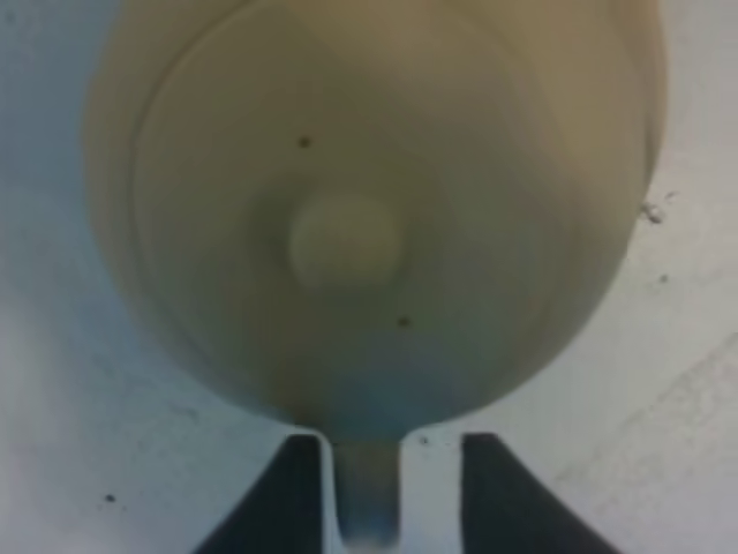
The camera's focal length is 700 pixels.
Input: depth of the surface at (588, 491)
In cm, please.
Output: The camera is 19.2 centimeters from the surface at (588, 491).
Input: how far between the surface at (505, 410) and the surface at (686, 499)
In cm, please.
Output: I get 5.5 centimeters.
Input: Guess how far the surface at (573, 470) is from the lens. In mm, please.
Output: Close to 190 millimeters.
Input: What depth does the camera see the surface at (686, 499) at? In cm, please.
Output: Close to 19.1 centimeters.
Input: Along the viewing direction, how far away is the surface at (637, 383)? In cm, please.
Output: I'd say 18.1 centimeters.
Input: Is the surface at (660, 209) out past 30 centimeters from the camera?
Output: no
